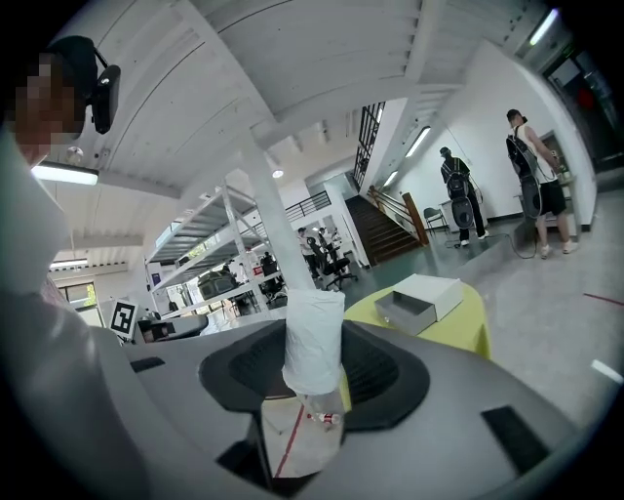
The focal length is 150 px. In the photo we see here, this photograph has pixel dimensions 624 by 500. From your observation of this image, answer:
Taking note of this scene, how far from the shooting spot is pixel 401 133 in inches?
92.04

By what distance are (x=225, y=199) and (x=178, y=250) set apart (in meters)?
1.553

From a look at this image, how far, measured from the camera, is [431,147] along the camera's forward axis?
2699mm

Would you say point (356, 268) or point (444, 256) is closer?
point (444, 256)

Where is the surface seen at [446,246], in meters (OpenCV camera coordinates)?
(2.427, -0.045, 2.193)

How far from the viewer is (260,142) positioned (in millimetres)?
1619

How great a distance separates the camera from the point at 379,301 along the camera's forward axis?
1.939ft

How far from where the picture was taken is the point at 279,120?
57.98 inches

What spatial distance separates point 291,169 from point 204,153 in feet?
22.157

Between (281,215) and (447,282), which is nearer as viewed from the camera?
(447,282)

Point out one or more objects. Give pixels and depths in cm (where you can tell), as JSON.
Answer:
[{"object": "roll", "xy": [315, 336]}, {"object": "box", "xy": [422, 296], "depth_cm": 43.0}]

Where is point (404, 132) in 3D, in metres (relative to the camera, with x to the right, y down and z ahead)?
(2.065, -2.699, 2.561)

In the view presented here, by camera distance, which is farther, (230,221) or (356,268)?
(356,268)

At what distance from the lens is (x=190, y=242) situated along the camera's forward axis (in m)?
1.758

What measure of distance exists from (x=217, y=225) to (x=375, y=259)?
319.8cm

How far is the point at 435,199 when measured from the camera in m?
3.490

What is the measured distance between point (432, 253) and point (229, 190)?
10.430ft

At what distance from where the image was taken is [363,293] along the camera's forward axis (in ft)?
6.802
